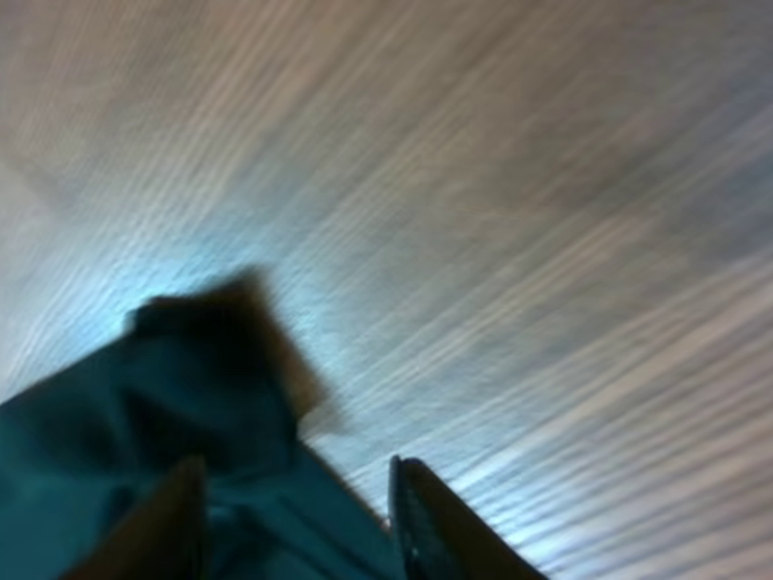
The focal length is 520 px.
To line up with the dark fabric at <13, 506>, the gripper must shift left.
In the gripper's frame, the dark fabric at <13, 506> sits relative to its pointing line, up or down, at 14.7cm down.
The approach-axis offset between the TCP and the dark fabric at <13, 506> is 12.8cm.
